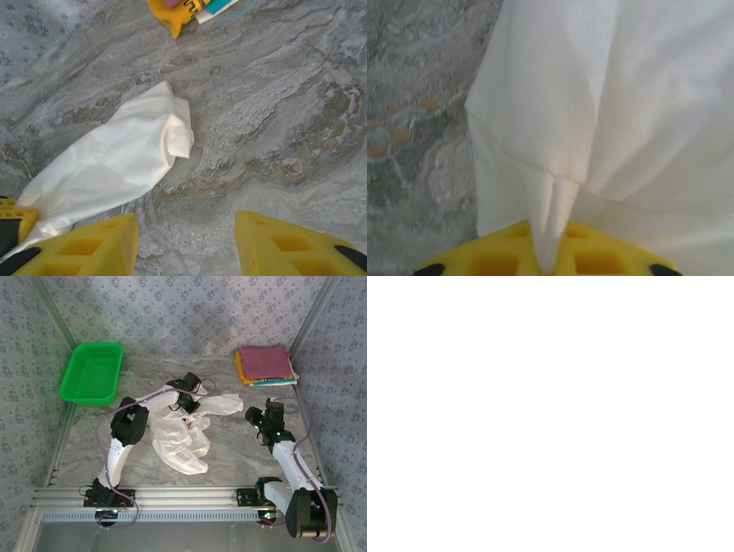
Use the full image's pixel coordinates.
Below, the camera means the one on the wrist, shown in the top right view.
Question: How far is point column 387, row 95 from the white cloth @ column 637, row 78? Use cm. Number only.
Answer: 9.0

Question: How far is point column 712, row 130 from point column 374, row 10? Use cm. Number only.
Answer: 13.0

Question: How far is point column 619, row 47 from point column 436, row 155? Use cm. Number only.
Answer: 7.6

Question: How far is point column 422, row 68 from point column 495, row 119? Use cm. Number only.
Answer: 3.3

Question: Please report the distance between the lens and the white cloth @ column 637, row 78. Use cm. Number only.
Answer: 10.6

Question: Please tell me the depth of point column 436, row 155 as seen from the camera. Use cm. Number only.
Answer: 10.6

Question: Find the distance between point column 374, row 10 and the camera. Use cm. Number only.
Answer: 10.1

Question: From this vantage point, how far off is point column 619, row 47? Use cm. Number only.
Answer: 10.4

